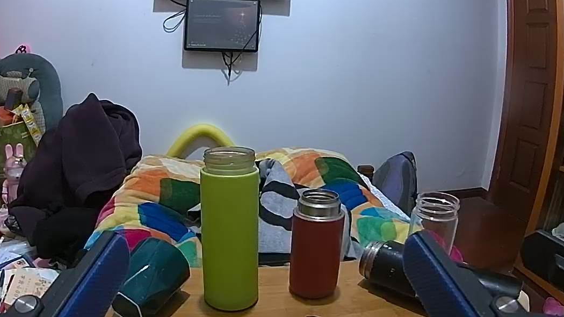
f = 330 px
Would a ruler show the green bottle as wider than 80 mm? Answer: No
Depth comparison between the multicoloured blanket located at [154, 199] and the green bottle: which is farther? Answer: From the camera's viewpoint, the farther of the multicoloured blanket and the green bottle is the multicoloured blanket.
